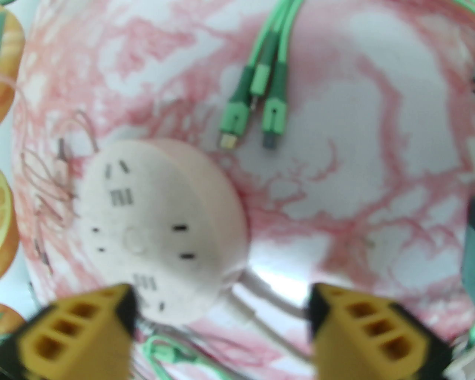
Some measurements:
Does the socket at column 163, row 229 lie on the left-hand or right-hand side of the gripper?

Left!

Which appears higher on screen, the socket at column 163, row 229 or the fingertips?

The socket at column 163, row 229

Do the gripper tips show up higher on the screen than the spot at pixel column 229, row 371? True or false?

True

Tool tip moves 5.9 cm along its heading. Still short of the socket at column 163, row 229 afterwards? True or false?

false

